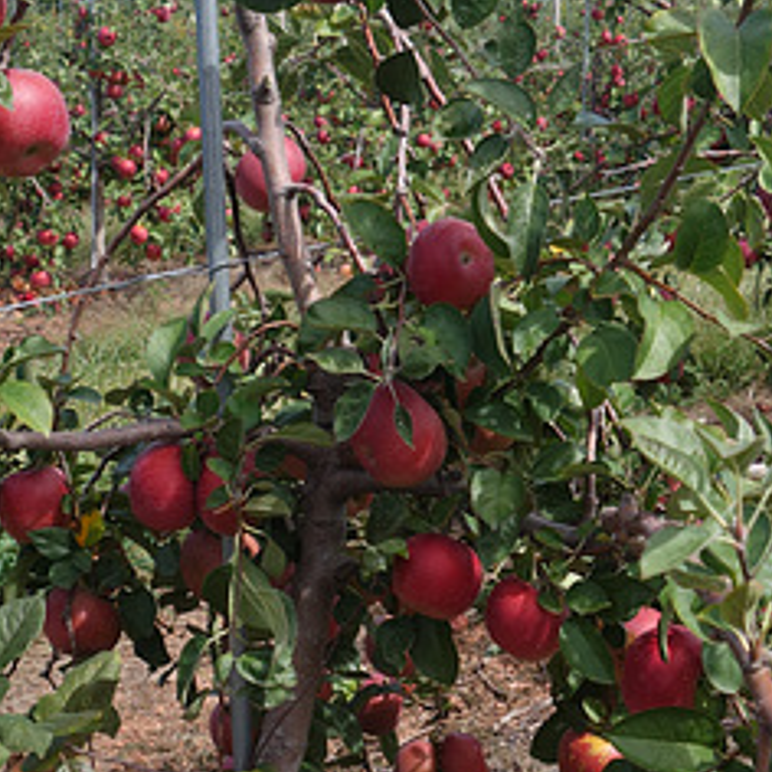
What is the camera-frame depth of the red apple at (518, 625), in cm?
137.5
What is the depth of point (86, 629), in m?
1.538
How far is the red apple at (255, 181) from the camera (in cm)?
164.5
